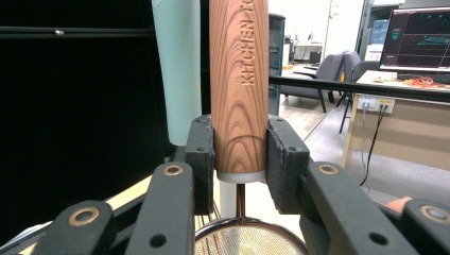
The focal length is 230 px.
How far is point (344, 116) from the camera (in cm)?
272.4
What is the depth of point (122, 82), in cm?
117.6
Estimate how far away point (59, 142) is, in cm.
100.9
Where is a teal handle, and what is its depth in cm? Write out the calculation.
Position in the image: (177, 69)
Edge pixels: (161, 72), (199, 72)
Size in the image = 199 - 161 = 38 px
True size ≈ 2.1 cm
Depth = focal length · true size / size in the image = 230 · 2.1 / 38 = 12.7 cm
